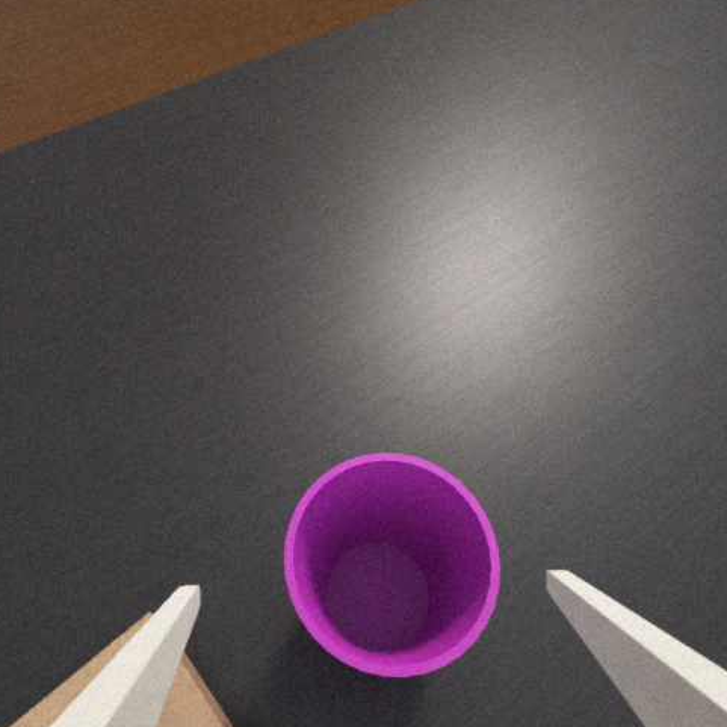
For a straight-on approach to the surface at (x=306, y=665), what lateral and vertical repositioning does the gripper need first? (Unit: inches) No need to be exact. 1 inch to the left, then 3 inches down
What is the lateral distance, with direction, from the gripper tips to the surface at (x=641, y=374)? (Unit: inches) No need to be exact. 7 inches to the right
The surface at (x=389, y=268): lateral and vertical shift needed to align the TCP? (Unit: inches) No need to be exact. 1 inch to the right, then 4 inches up
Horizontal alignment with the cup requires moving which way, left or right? right
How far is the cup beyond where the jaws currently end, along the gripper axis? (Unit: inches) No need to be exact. 5 inches
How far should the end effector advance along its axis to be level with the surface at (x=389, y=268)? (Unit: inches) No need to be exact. 9 inches
